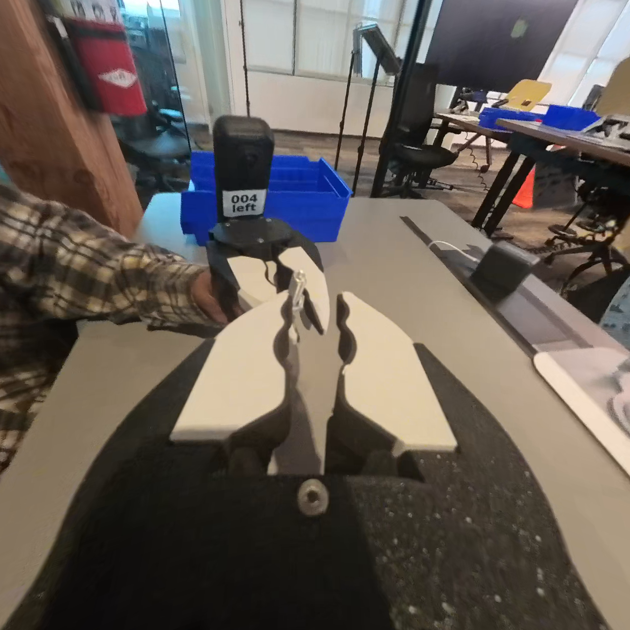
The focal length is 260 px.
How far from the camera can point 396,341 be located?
0.10 meters

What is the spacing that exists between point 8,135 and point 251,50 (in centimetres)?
459.9

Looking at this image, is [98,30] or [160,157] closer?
[98,30]

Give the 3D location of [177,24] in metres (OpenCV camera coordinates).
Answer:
(-1.638, -3.450, 3.139)

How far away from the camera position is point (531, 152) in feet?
5.30

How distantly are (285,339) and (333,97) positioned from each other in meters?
5.36

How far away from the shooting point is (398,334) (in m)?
0.10

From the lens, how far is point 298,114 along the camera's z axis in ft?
13.89

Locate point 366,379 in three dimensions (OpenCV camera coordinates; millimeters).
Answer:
(15, 19, 79)

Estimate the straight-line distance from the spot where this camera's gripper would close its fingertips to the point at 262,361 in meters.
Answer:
0.07

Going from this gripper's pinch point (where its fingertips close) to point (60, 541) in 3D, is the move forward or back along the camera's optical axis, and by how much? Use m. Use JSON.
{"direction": "back", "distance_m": 0.097}

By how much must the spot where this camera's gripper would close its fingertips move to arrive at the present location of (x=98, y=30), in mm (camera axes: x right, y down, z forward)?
(-385, -497, 326)

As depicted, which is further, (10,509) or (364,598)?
(10,509)

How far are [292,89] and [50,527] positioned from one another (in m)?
5.24

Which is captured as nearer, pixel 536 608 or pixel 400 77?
pixel 536 608

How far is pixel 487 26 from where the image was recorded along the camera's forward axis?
300.9cm

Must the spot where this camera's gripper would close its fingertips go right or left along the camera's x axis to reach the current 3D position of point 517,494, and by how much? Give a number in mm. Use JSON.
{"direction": "right", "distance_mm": 41}

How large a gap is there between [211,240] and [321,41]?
17.116 feet

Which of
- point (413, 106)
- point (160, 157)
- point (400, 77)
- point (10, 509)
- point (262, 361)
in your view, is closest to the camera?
point (262, 361)

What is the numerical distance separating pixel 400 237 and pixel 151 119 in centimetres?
249.9

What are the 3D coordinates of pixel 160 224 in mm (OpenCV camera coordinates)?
(-303, -179, 520)

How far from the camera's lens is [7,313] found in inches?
11.50

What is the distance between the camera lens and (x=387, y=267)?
49.3cm

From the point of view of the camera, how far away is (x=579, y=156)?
146.1cm

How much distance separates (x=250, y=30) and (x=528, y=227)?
430.2 centimetres

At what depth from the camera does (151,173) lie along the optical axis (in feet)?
6.84

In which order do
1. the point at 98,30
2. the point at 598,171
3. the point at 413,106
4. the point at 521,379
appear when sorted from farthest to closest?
1. the point at 413,106
2. the point at 598,171
3. the point at 98,30
4. the point at 521,379
